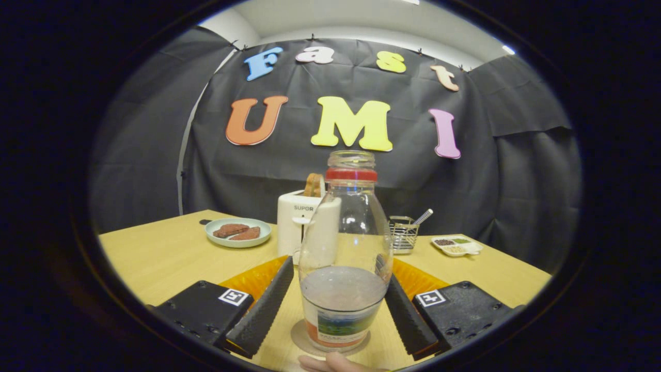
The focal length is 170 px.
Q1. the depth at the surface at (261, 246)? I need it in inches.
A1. 15.0 inches

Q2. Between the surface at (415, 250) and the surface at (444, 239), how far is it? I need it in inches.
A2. 5.9 inches

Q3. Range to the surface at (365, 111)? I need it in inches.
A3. 26.0 inches

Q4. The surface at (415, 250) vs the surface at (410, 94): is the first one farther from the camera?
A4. no

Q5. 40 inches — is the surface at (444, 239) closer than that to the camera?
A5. yes

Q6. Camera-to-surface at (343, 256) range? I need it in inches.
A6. 3.5 inches

